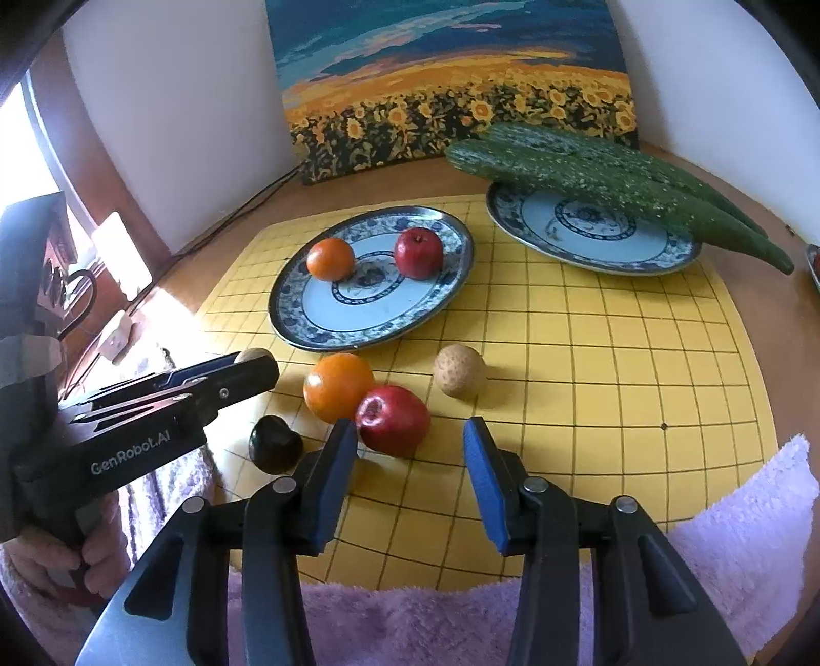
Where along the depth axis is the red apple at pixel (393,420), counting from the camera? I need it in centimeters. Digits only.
12.0
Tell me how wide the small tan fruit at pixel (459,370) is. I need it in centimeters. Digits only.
2.4
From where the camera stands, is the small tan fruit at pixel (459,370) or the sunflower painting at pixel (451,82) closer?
small tan fruit
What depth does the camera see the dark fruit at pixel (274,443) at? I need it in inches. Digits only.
5.2
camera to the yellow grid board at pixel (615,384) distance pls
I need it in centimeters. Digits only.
12.9
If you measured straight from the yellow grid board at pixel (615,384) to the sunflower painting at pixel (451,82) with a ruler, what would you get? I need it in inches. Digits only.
15.5
